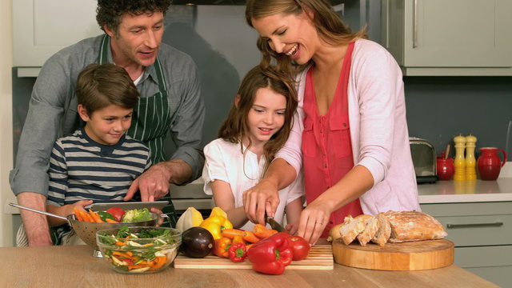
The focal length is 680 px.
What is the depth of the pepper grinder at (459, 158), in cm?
373.0
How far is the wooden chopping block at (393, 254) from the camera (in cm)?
162.8
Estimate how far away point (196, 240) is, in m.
1.67
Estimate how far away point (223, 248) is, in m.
1.70
